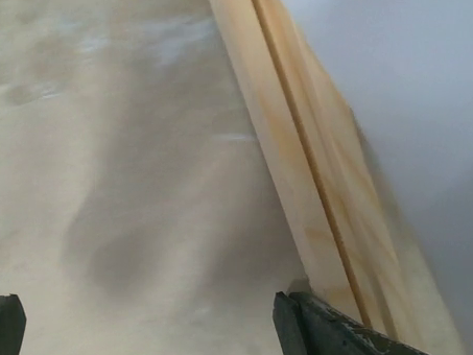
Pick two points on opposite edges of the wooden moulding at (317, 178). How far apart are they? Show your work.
Real span ≈ 2.8 cm
Edge pixels: (280, 197), (365, 155)
Span in the image = √((365 - 280)² + (197 - 155)²) = 95 px
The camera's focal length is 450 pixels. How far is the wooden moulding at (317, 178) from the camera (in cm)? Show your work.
Distance = focal length · real span / span in the image = 450 · 2.8 / 95 = 13.3 cm
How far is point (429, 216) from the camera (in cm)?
13.1
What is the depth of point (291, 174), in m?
0.125
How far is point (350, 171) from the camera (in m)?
0.129
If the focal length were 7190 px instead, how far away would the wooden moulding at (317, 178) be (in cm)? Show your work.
Distance = focal length · real span / span in the image = 7190 · 2.8 / 95 = 211.9 cm
